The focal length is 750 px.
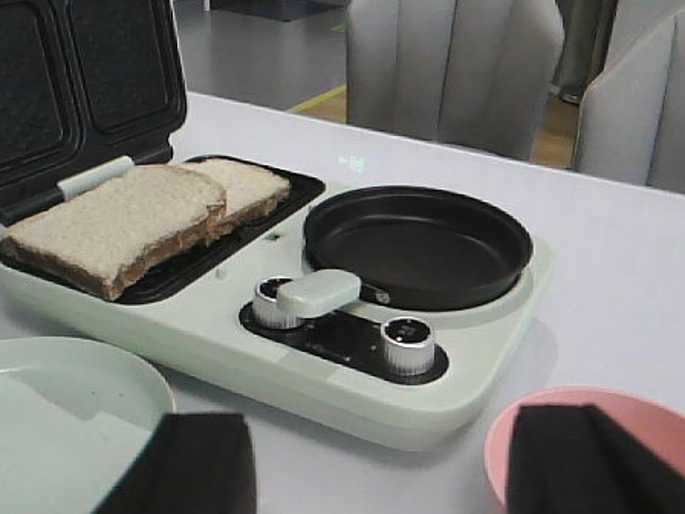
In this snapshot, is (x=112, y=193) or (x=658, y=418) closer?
(x=658, y=418)

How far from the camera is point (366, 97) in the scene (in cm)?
176.5

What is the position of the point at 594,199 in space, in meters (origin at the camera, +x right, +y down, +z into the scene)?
(0.274, -0.063, 0.815)

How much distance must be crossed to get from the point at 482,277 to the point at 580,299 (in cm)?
14.0

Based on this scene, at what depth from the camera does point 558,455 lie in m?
0.09

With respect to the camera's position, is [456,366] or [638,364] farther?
[638,364]

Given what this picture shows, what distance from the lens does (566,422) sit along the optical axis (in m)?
0.10

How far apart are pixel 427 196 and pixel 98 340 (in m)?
0.27

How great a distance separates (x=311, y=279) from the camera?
1.422 feet

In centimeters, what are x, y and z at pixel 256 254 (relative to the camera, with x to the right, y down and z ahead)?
(-6.1, -0.2, 53.5)

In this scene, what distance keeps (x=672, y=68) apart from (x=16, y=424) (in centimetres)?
112.5

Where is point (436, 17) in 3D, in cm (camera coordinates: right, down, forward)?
(21.9, -55.7, 175.4)

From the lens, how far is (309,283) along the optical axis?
42.8cm

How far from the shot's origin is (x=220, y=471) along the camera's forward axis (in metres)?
0.09

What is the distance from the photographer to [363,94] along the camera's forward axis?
5.776ft

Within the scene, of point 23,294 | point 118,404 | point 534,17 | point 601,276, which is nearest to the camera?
point 118,404

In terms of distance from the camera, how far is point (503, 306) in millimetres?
485

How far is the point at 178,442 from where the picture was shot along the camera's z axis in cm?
9.7

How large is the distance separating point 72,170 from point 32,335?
0.446ft

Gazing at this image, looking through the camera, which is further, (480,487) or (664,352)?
(664,352)

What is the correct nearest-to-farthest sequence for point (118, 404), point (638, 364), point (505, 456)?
point (505, 456), point (118, 404), point (638, 364)

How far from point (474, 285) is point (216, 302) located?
0.572 feet

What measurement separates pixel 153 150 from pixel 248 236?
0.17m
